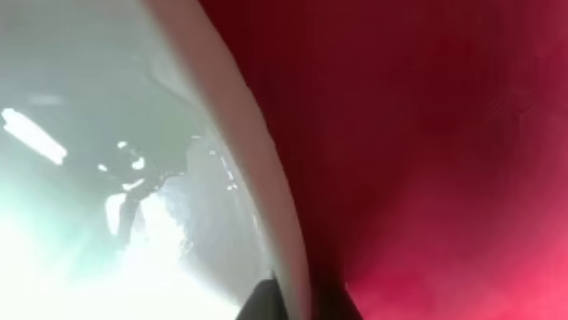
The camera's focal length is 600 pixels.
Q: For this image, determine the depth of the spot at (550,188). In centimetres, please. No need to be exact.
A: Estimated at 8 centimeters.
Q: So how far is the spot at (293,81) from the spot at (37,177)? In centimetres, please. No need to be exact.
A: Best guess: 6 centimeters.
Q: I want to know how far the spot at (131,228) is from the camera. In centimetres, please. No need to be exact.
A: It's 11 centimeters away.
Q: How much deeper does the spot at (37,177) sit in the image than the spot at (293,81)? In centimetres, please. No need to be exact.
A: That's about 3 centimeters.
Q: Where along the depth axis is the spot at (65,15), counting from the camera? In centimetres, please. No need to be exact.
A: I'd estimate 9 centimeters.
